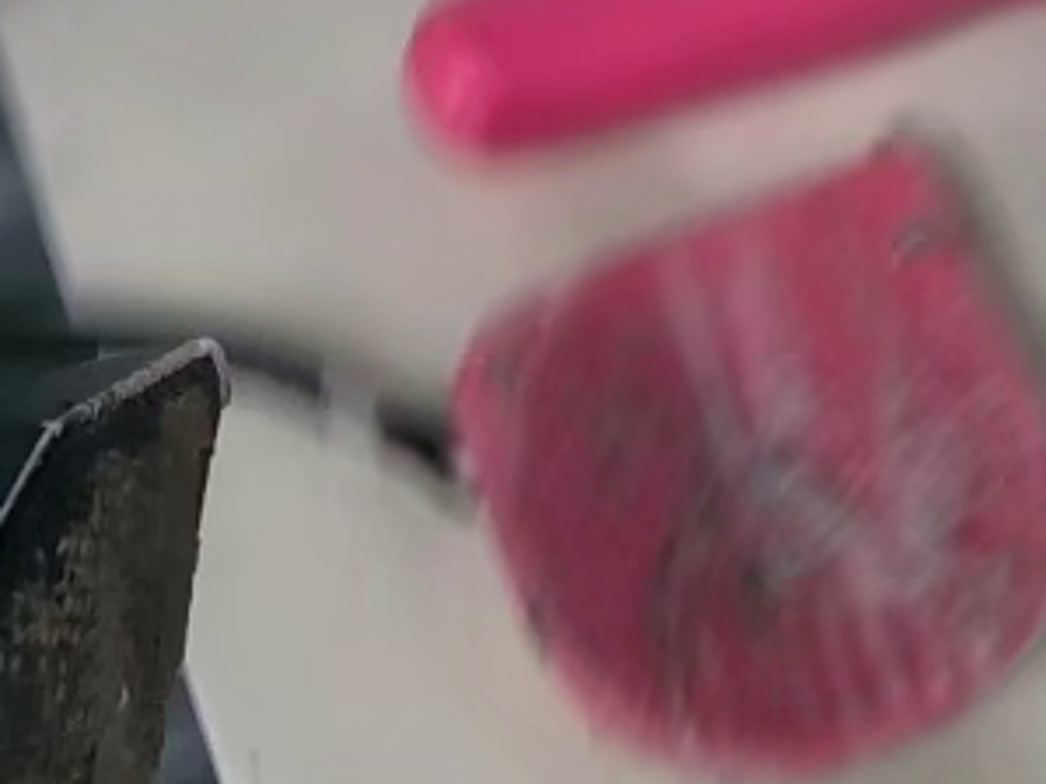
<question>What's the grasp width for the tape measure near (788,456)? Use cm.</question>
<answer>roughly 5.5 cm</answer>
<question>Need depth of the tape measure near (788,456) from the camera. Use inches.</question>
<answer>roughly 5.2 in</answer>
